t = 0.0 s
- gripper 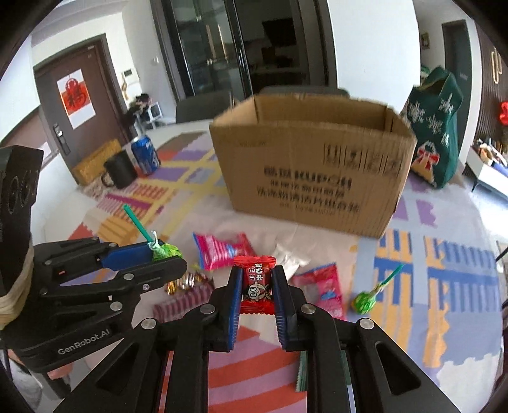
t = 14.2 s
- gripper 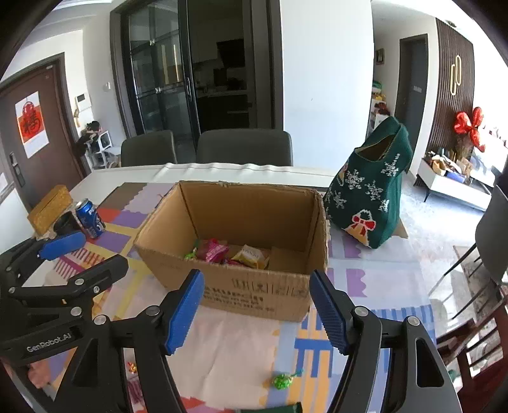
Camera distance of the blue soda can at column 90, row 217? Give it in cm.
38.4
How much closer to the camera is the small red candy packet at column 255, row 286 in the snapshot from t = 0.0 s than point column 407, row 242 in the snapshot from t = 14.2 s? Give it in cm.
26.0
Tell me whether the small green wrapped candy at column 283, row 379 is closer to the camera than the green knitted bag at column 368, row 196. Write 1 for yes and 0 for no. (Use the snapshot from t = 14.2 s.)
1
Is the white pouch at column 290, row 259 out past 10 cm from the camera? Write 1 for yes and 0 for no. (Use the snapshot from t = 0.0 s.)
1
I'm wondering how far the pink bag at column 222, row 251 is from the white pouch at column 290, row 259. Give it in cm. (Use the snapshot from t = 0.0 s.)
8.0
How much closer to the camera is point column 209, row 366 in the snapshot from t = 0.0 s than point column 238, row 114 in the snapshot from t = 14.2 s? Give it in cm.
285.9
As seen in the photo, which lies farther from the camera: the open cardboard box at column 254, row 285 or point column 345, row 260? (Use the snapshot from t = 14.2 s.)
point column 345, row 260
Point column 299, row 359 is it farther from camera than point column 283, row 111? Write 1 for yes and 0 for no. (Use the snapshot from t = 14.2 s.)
0
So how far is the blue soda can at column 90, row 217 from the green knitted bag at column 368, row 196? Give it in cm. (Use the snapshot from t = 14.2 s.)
65.6
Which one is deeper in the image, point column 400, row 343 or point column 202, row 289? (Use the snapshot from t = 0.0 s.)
point column 202, row 289
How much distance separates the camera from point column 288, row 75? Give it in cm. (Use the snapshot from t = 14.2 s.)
98.7
